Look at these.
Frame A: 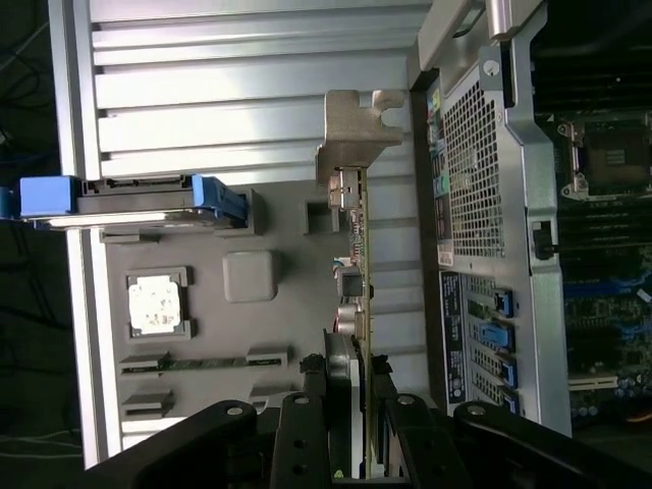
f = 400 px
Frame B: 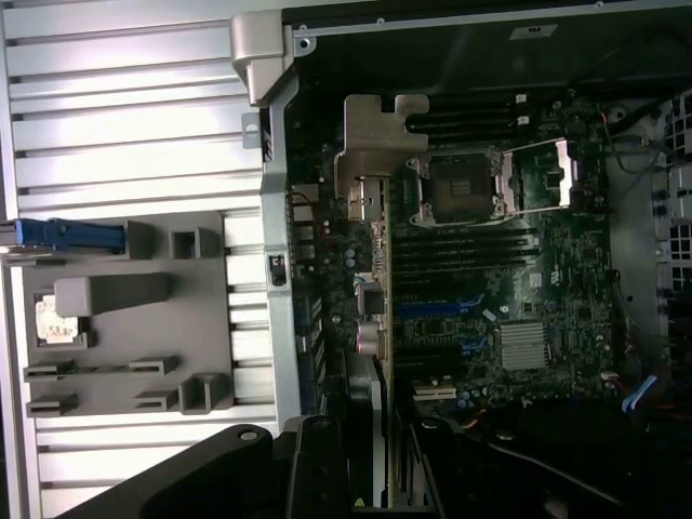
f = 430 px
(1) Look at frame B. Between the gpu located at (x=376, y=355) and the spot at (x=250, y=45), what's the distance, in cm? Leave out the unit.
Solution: 22.4
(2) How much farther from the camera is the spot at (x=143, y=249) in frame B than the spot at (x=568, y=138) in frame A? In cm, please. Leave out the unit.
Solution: 7.5
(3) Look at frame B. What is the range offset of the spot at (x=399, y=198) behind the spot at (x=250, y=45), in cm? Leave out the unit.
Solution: 14.5
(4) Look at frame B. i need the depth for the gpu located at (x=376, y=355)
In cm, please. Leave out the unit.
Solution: 15.4
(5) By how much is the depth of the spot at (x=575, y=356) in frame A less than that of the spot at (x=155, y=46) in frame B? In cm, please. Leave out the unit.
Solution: 8.9
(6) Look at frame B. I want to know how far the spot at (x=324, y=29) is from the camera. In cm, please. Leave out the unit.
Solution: 27.2
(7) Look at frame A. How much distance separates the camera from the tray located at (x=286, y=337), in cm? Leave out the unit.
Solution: 36.6
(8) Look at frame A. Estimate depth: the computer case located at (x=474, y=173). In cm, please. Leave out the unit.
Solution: 26.8
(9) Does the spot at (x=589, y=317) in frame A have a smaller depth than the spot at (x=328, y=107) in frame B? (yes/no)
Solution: yes
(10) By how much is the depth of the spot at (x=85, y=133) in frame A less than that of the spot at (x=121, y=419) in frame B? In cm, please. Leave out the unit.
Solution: 8.4
